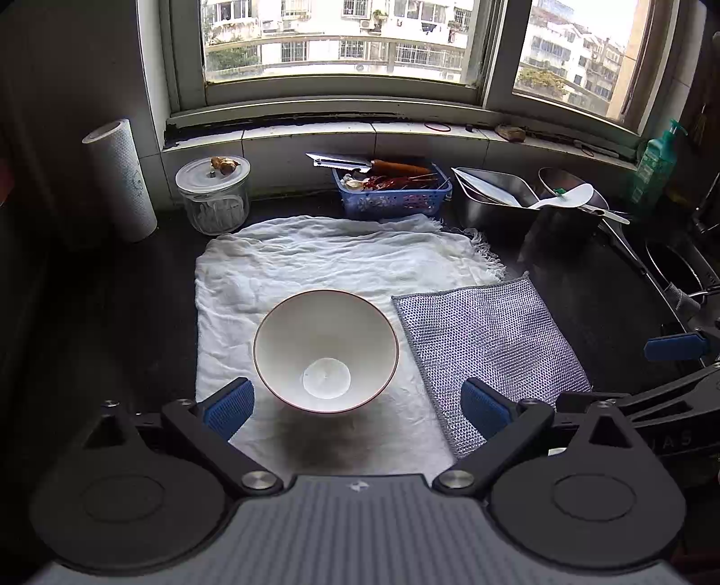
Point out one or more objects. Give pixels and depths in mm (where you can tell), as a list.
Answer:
- steel tray [488, 214]: 434 mm
- paper roll [120, 180]: 339 mm
- white towel [342, 261]: 402 mm
- white spoon [566, 198]: 422 mm
- glass jar [213, 198]
- white bowl [326, 350]: 295 mm

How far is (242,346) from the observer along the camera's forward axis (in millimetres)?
316

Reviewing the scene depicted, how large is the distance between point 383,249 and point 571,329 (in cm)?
26.0

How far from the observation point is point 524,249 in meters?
0.450

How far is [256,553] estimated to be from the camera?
38 millimetres

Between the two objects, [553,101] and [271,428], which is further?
[553,101]

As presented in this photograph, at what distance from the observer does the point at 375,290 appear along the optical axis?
0.375 m

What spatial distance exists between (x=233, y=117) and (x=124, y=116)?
6.70 inches

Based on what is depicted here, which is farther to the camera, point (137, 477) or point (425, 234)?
point (425, 234)

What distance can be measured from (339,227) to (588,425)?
398 mm

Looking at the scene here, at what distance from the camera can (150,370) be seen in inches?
11.32

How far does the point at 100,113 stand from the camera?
0.304 m

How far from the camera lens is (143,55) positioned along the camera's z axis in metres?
0.280

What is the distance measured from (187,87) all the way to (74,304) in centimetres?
36.5

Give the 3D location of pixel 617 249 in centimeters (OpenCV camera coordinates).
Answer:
(48.0, -9.5, 48.6)

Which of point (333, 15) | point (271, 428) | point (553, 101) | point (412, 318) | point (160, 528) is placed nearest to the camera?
point (160, 528)

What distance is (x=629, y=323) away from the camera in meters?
0.373

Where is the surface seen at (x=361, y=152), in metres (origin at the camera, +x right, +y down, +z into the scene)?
(0.005, -0.221, 0.472)
